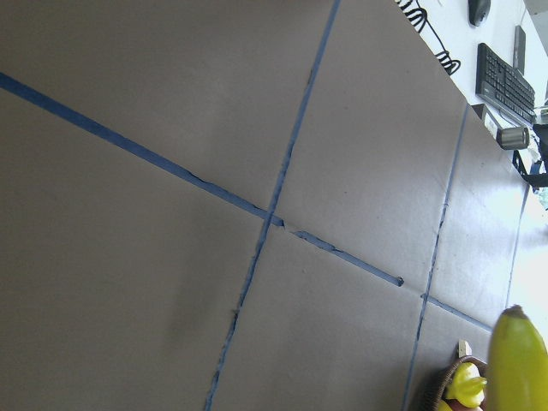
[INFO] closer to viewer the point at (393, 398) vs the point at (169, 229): point at (169, 229)
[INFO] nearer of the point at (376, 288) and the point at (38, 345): point at (38, 345)
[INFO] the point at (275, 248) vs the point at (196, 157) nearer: point at (196, 157)
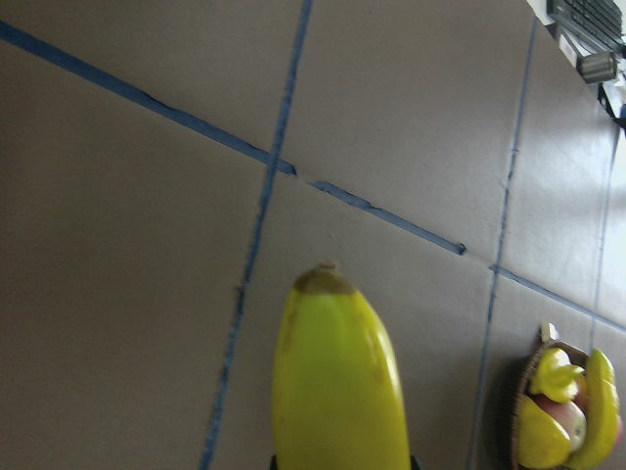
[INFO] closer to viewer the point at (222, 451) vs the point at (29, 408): point at (29, 408)
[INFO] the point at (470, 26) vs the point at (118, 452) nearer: point at (118, 452)
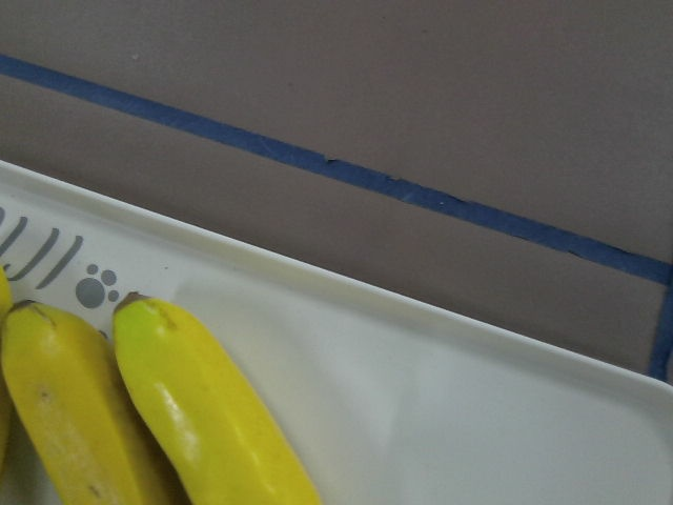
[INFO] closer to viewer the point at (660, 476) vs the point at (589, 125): point at (660, 476)
